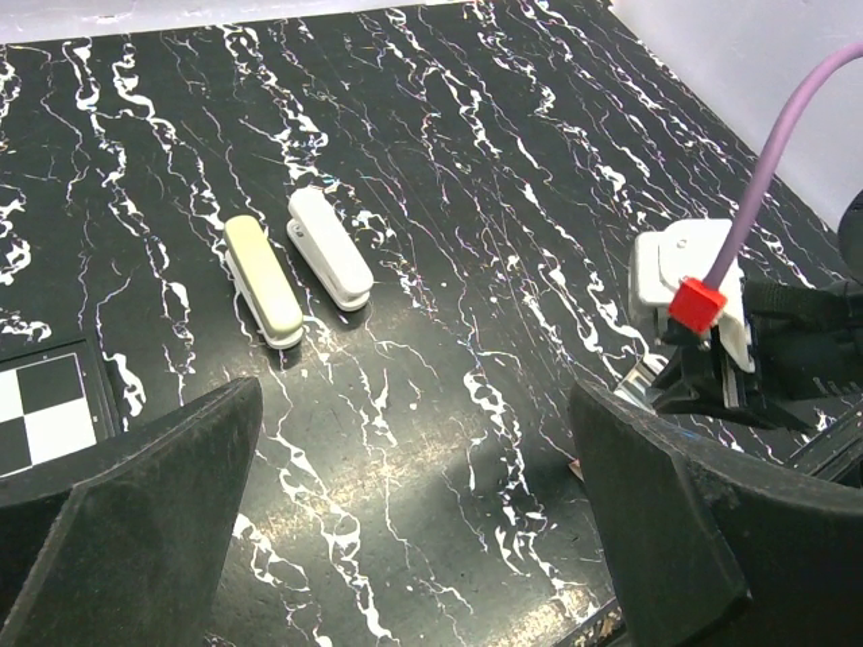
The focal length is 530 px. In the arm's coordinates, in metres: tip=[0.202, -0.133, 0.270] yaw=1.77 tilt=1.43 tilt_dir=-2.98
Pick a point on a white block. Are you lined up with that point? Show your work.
White block: pixel (674, 263)
Going straight down, the gripper lands at: (327, 543)
Gap right in the picture ≈ 0.130 m
Gap up in the picture ≈ 0.091 m
Picture right, in the arm's axes = (cos(yaw), sin(yaw)) = (cos(1.77), sin(1.77)) = (-0.198, 0.980)
Picture up, in the arm's axes = (-sin(yaw), cos(yaw)) = (-0.980, -0.198)
Move = gap right · picture right + gap up · picture up = 0.130 · (-0.198, 0.980) + 0.091 · (-0.980, -0.198) = (-0.115, 0.109) m
Goal = tip + move = (0.202, -0.133) + (-0.115, 0.109) = (0.087, -0.024) m
Distance to move = √((-0.115)² + 0.109²) = 0.158 m
Lined up (within 0.02 m)? 0.158 ≥ 0.02, so no
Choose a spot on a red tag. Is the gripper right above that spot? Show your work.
Red tag: pixel (696, 305)
Going straight down, the gripper lands at: (327, 543)
Gap right in the picture ≈ 0.123 m
Gap up in the picture ≈ 0.061 m
Picture right, in the arm's axes = (cos(yaw), sin(yaw)) = (cos(1.77), sin(1.77)) = (-0.198, 0.980)
Picture up, in the arm's axes = (-sin(yaw), cos(yaw)) = (-0.980, -0.198)
Move = gap right · picture right + gap up · picture up = 0.123 · (-0.198, 0.980) + 0.061 · (-0.980, -0.198) = (-0.084, 0.108) m
Goal = tip + move = (0.202, -0.133) + (-0.084, 0.108) = (0.118, -0.025) m
Distance to move = √((-0.084)² + 0.108²) = 0.137 m
Lined up (within 0.02 m)? 0.137 ≥ 0.02, so no
